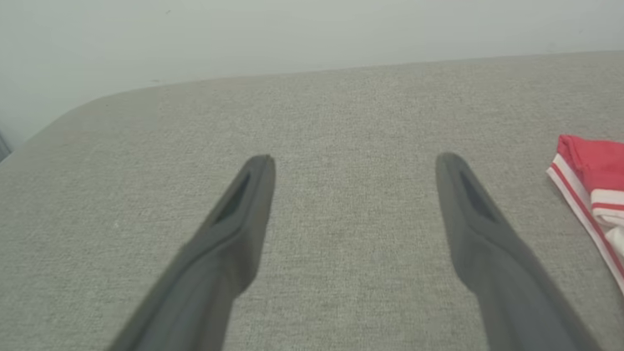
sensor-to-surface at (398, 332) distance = 20.2 centimetres
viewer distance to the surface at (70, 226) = 31.3 centimetres
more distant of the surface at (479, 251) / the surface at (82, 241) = The surface at (82, 241)
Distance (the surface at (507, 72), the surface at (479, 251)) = 38.1 centimetres
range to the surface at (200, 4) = 62.4 centimetres
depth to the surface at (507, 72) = 39.5 centimetres
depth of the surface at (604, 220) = 20.3 centimetres
